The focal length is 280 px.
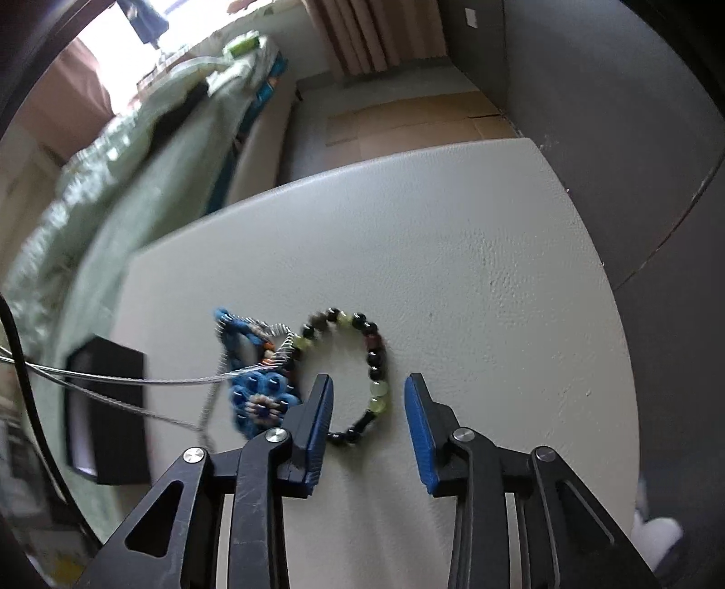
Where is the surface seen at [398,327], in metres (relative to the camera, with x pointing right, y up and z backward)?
(0.015, -0.008, -0.137)

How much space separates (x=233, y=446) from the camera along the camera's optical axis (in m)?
0.14

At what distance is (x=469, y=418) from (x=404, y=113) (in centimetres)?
111.2

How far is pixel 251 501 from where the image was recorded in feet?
0.16

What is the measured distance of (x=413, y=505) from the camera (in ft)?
0.34

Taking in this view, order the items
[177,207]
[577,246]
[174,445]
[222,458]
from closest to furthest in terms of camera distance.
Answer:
[222,458] → [577,246] → [174,445] → [177,207]

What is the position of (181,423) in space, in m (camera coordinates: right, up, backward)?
(-0.131, -0.079, -0.154)

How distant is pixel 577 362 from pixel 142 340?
319 millimetres

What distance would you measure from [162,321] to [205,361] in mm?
76

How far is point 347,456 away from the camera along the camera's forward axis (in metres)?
0.12

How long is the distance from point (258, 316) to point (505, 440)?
0.497ft

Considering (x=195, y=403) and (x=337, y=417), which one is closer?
(x=337, y=417)

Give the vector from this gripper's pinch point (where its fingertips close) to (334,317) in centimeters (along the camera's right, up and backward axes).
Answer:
(-1.8, 3.4, -1.8)

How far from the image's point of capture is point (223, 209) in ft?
1.64

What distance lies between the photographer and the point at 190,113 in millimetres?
441

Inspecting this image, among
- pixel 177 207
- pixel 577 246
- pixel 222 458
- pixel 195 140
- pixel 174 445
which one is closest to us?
pixel 222 458

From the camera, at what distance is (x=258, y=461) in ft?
0.20

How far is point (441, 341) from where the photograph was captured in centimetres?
12.9

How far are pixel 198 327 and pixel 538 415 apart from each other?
216 mm

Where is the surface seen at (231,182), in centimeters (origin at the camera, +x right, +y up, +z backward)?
(-30.7, 29.3, -53.2)

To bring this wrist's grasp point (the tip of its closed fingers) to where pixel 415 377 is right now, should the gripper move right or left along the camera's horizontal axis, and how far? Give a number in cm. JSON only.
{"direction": "right", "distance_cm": 1.9}

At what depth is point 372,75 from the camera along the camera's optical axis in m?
1.06

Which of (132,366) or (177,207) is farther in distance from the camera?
(177,207)

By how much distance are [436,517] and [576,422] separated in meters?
0.08

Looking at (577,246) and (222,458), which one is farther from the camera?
(577,246)

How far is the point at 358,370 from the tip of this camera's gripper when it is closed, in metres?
0.01

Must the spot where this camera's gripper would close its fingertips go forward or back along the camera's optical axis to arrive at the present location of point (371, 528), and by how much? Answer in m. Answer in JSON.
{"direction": "back", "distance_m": 0.024}
